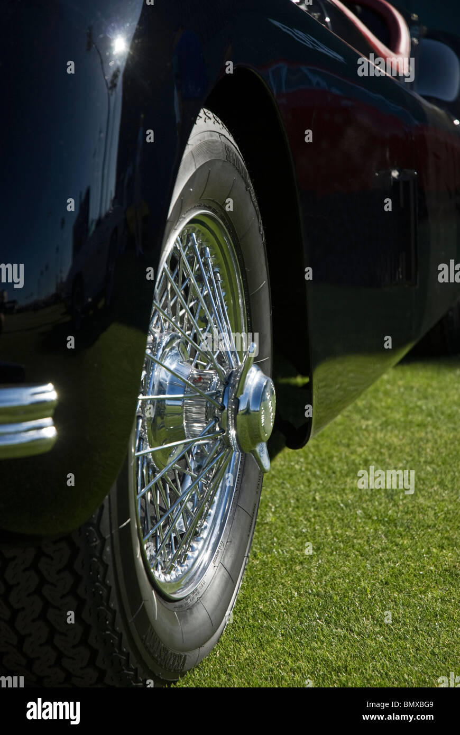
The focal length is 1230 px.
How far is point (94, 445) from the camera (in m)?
1.170
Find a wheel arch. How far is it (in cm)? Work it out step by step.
Position in the image: (274, 199)
Edges: (245, 67), (303, 443)
Size in pixels = √((303 - 245)² + (443 - 67)²) = 380 px
True size ≈ 46.7 cm
Distance from the camera = focal length × true size / size in pixels = 1230 × 46.7 / 380 = 151.2 cm
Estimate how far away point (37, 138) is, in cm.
113.2
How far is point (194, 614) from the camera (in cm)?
141.8
